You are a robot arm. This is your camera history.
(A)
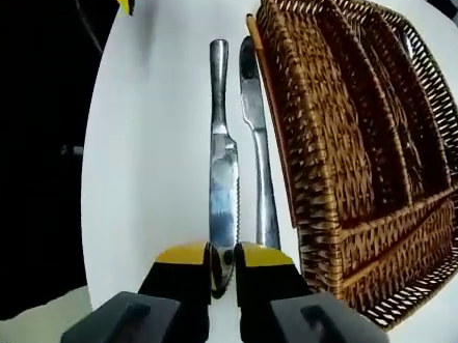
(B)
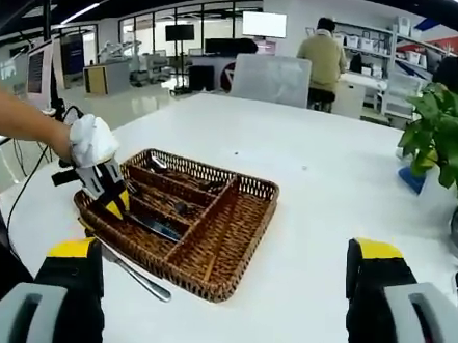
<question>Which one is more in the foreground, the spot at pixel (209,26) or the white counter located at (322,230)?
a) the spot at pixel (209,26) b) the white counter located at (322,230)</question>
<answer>b) the white counter located at (322,230)</answer>
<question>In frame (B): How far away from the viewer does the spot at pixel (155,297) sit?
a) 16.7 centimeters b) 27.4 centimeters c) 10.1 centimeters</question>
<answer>b) 27.4 centimeters</answer>
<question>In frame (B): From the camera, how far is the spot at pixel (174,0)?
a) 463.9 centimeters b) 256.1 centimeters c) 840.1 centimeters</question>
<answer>a) 463.9 centimeters</answer>
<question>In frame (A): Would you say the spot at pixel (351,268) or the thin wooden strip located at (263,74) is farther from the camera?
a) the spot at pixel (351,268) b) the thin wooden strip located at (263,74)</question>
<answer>b) the thin wooden strip located at (263,74)</answer>
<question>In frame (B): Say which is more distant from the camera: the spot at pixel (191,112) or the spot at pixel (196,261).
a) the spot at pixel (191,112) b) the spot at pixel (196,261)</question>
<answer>a) the spot at pixel (191,112)</answer>
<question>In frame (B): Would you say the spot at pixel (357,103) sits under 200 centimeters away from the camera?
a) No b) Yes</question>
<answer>a) No</answer>
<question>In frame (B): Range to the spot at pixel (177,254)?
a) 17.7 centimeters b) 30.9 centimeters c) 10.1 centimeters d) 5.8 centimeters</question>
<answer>b) 30.9 centimeters</answer>
